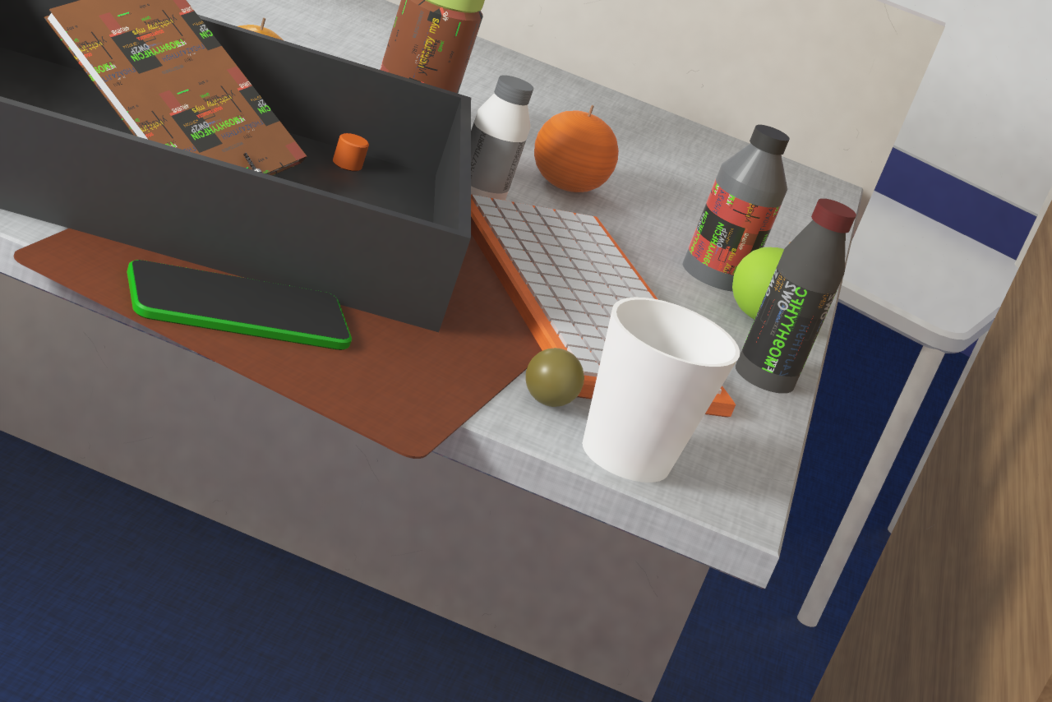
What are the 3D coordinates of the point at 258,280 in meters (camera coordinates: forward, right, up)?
(1.280, -0.182, 0.048)

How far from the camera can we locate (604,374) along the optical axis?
3.956 feet

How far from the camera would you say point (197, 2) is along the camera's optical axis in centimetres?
179.4

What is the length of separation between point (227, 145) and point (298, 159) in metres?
0.062

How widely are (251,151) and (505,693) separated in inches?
37.32

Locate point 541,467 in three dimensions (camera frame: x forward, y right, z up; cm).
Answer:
(121.1, 1.0, -7.5)

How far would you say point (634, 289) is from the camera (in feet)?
4.798

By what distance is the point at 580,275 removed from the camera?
145.9 cm

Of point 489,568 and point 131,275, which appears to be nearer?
point 131,275

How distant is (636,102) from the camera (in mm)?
1966

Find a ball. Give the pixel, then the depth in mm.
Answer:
[555,377], 1252 mm

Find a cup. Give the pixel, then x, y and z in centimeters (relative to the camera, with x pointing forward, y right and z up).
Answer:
(653, 386), at (118.0, 8.0, -2.2)

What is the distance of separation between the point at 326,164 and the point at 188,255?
0.258 metres

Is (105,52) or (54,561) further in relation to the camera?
(54,561)

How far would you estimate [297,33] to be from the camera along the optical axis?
1.807 meters

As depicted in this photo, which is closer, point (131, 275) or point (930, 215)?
point (131, 275)

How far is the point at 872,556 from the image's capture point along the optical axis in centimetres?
275.9

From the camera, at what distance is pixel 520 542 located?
2201 millimetres

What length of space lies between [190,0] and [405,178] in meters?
0.380
